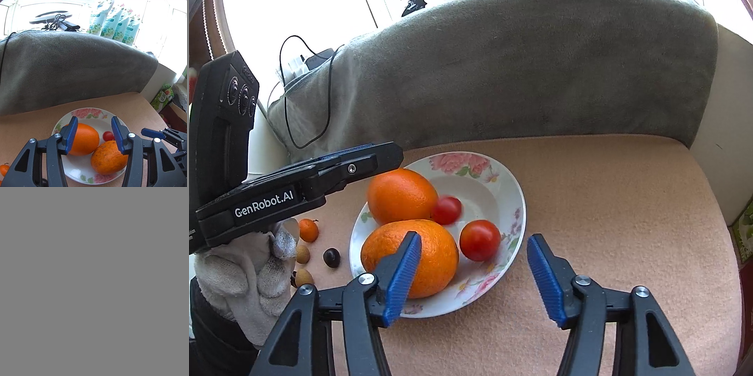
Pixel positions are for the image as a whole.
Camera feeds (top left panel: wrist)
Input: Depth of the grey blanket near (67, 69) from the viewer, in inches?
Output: about 6.3 in
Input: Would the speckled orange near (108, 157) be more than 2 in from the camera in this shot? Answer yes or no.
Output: yes
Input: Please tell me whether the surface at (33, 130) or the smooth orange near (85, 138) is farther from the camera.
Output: the surface at (33, 130)
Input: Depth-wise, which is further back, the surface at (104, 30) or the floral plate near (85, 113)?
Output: the surface at (104, 30)
